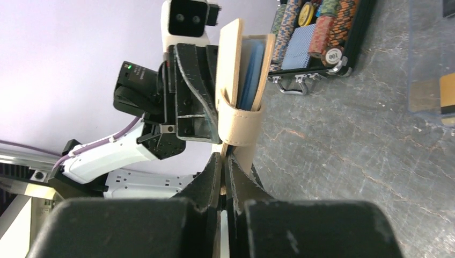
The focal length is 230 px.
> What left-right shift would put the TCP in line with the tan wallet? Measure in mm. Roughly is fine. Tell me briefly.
Should be 8 millimeters to the right.
